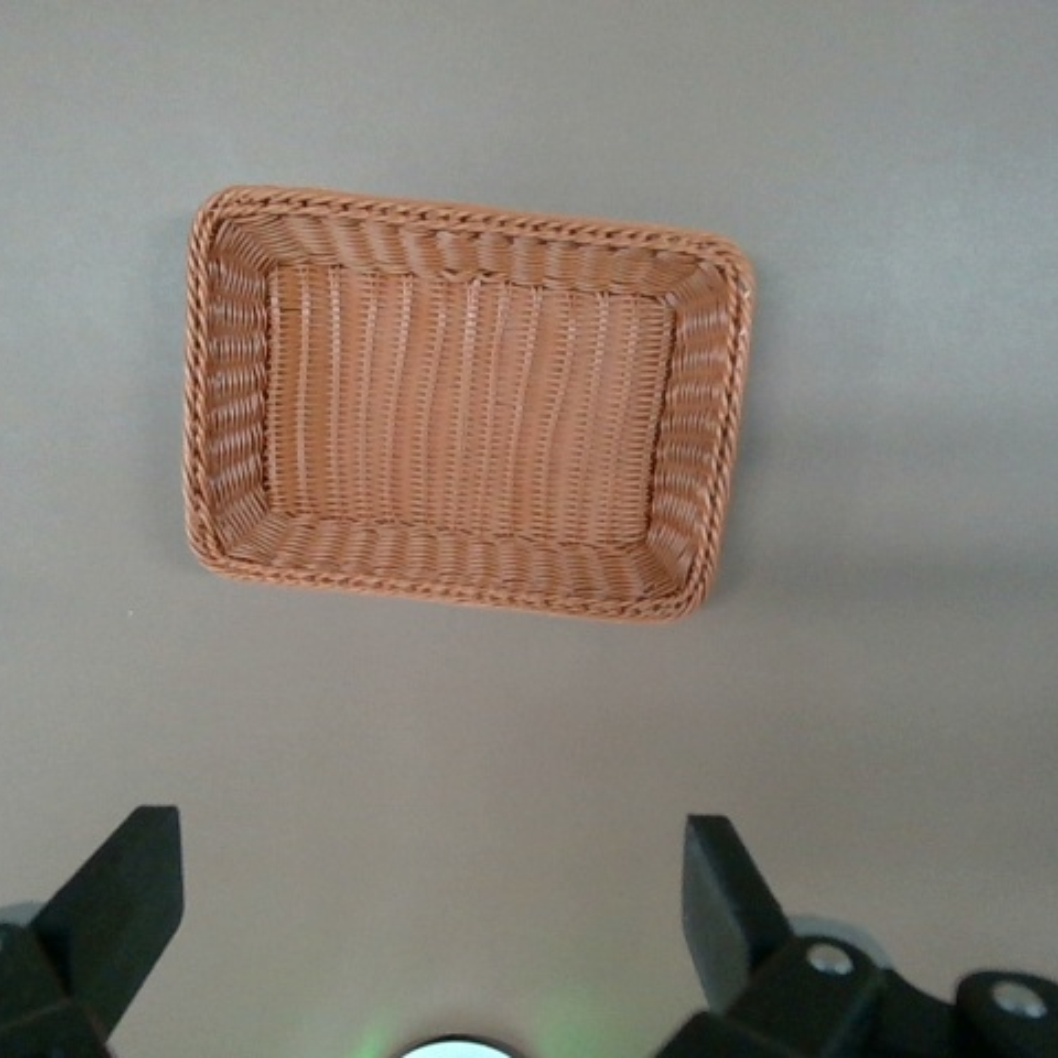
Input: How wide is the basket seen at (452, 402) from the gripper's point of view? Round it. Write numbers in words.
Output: twenty-four centimetres
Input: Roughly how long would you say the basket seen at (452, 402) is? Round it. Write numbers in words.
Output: thirty-four centimetres
